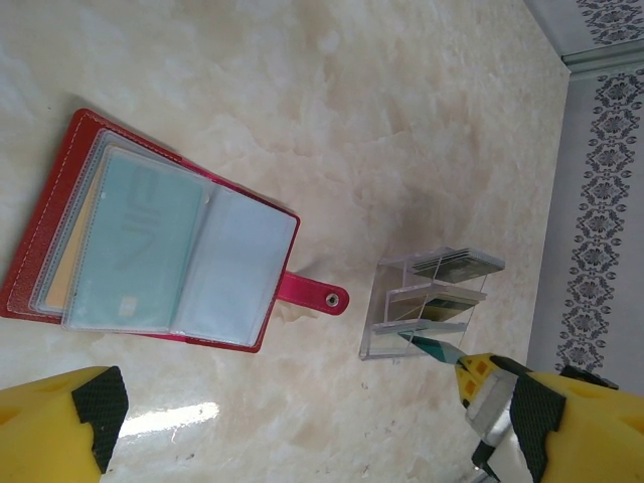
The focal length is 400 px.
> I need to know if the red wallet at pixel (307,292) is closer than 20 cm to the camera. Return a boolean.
false
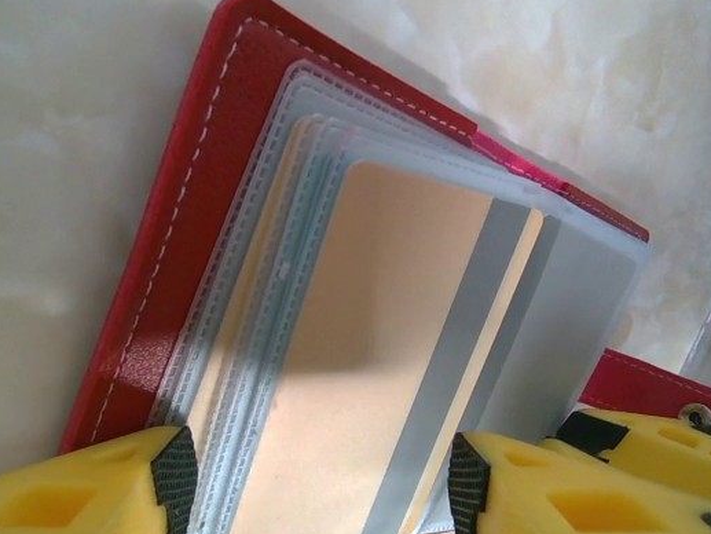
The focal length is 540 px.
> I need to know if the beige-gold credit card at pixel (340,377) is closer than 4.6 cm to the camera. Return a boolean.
false
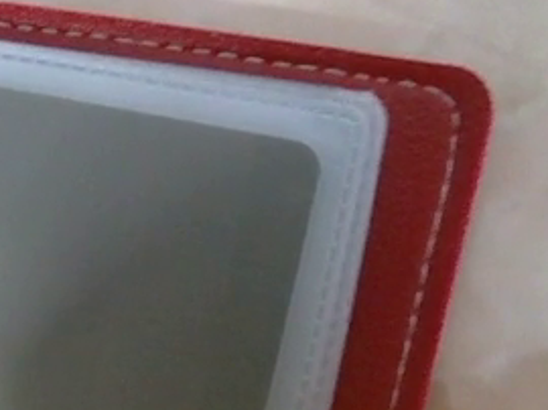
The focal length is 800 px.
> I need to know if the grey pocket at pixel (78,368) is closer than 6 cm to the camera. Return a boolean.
false
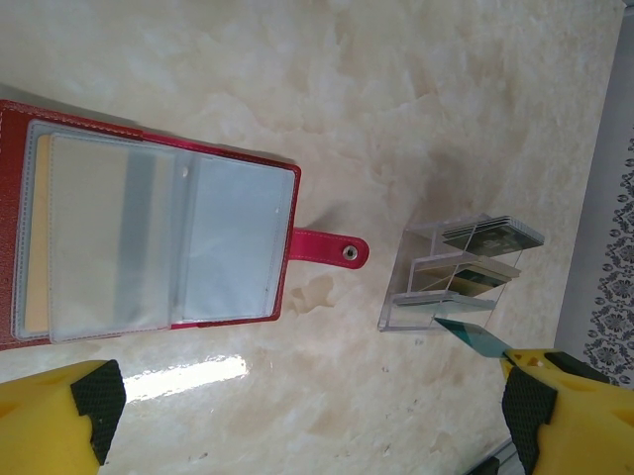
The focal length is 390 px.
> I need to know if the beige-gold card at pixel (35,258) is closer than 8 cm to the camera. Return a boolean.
false
